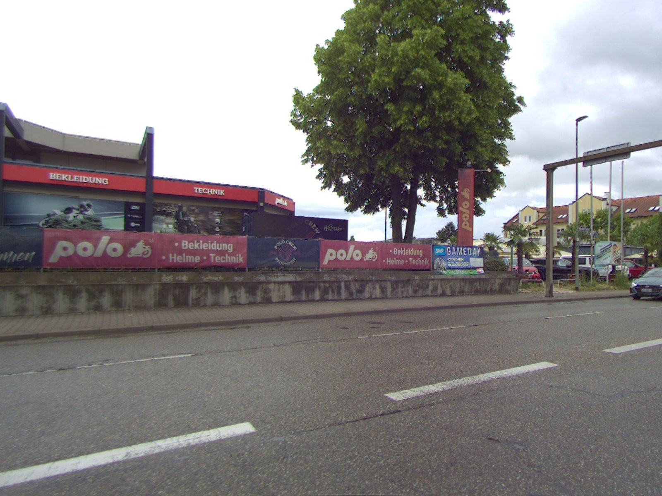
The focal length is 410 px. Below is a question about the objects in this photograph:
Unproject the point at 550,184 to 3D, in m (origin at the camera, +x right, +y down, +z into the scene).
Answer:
(9.52, -2.64, 17.05)

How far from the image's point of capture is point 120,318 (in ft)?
31.7

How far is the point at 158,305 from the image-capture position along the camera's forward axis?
1143 centimetres

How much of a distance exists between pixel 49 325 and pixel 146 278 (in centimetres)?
274

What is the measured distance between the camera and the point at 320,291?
13.8 metres

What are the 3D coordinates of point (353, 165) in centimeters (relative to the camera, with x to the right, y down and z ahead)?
(113, -393, 2003)

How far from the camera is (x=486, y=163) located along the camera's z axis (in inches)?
810

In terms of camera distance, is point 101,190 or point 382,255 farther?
point 101,190

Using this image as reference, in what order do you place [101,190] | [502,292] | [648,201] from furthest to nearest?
[648,201] → [101,190] → [502,292]

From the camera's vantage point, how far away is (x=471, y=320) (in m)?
9.86

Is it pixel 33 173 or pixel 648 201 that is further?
pixel 648 201

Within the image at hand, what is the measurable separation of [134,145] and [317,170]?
19.0 meters

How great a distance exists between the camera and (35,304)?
10264mm

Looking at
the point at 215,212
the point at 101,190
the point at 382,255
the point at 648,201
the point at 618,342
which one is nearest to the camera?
the point at 618,342

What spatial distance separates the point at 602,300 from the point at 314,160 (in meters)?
14.1

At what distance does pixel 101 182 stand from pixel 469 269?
21.7m

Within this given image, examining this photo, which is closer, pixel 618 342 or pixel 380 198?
pixel 618 342

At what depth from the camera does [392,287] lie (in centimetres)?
1516

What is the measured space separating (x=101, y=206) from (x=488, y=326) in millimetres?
24513

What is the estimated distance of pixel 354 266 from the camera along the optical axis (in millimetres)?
15303

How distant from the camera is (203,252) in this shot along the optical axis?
12.2 metres

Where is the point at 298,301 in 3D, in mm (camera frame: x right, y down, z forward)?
(-1008, 1633, 13146)

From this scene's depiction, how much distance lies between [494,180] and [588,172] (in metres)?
6.89
